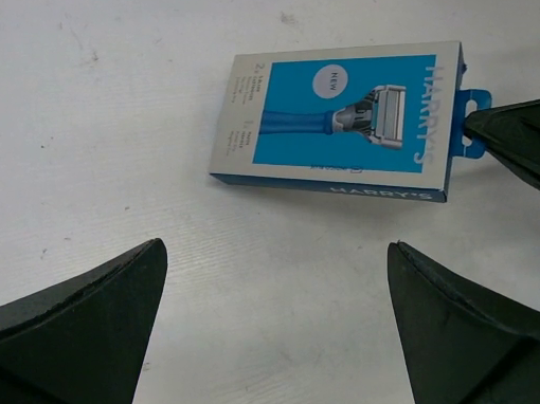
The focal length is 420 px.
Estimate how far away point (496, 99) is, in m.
0.467
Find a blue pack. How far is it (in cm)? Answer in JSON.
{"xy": [349, 121], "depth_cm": 30.8}
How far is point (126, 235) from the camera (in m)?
0.349
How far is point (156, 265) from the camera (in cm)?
13.9
